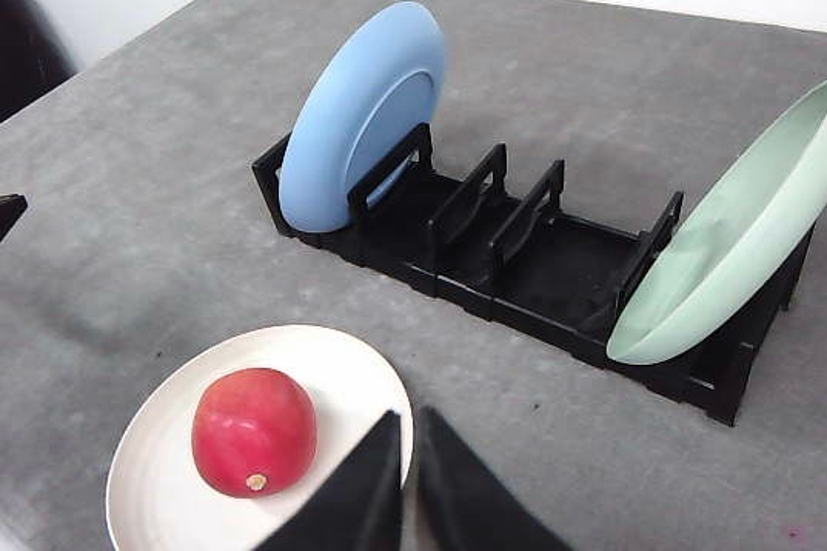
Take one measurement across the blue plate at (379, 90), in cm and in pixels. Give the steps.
Physical size ~ 18.6 cm
Opposite edges: (283, 213), (435, 21)
Size in pixels = sqrt((435 - 283)**2 + (213 - 21)**2) = 245 px
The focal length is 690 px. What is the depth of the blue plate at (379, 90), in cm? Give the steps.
Depth = focal length * physical size / size in pixels = 690 * 18.6 / 245 = 52.4 cm
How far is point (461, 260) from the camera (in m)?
0.555
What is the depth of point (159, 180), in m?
0.725
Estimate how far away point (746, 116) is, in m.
0.640
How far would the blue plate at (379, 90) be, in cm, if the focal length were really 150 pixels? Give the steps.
Depth = focal length * physical size / size in pixels = 150 * 18.6 / 245 = 11.4 cm
